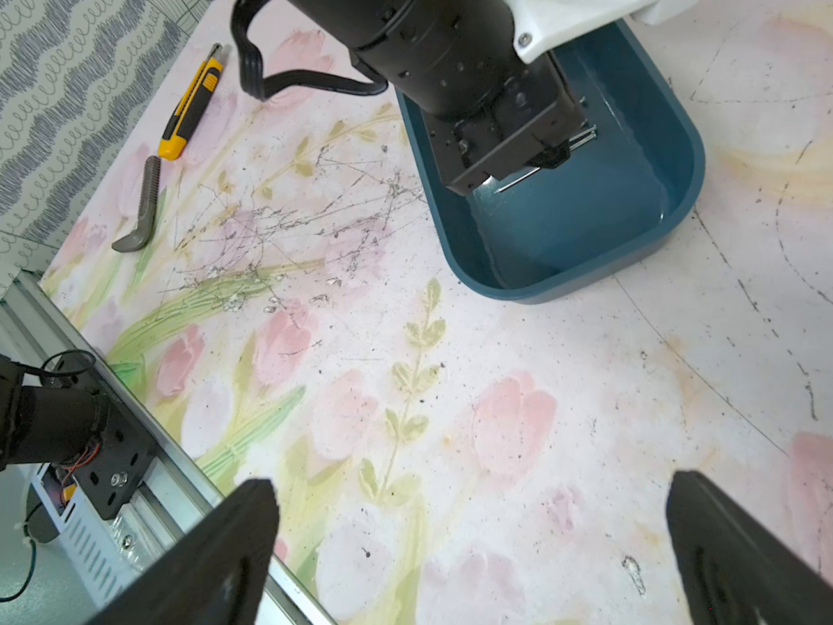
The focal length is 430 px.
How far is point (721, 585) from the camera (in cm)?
8.0
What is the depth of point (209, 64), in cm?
55.3
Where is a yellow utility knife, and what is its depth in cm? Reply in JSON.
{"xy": [181, 126], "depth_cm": 53.5}
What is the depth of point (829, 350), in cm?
24.4
